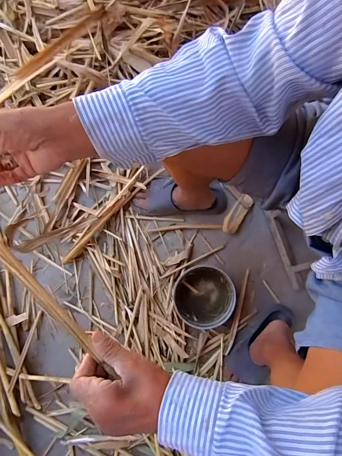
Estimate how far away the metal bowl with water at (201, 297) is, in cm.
76.2
